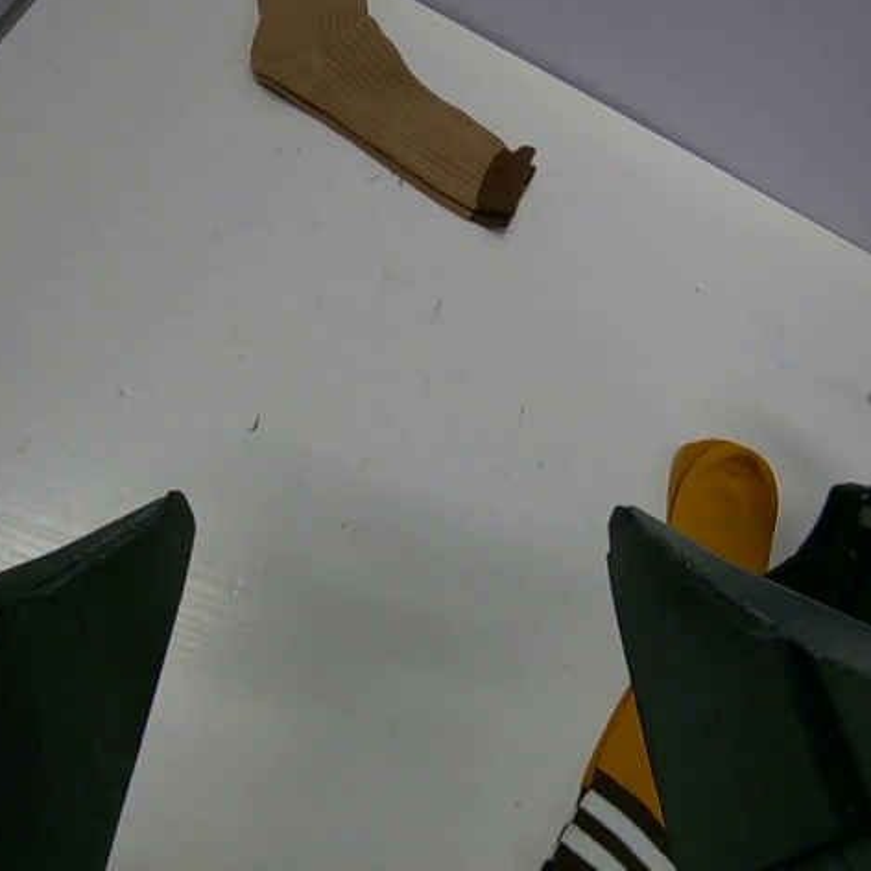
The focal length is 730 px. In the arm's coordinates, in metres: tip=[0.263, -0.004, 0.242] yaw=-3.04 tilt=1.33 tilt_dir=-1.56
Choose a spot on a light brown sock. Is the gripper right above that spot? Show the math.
Light brown sock: at (322, 54)
Where the gripper would land: (235, 655)
Error right in the image ≈ 0.004 m
Error up in the image ≈ 0.383 m
Image right, in the arm's axes = (cos(yaw), sin(yaw)) = (cos(-3.04), sin(-3.04)) = (-0.995, -0.101)
Image up, in the arm's axes = (-sin(yaw), cos(yaw)) = (0.101, -0.995)
Move = error right × image right + error up × image up = 0.004 × (-0.995, -0.101) + 0.383 × (0.101, -0.995) = (0.035, -0.381) m
Target = tip + move = (0.263, -0.004) + (0.035, -0.381) = (0.298, -0.385) m
Distance to move = √(0.035² + (-0.381)²) = 0.383 m
Lined up (within 0.02 m)? 0.383 ≥ 0.02, so no
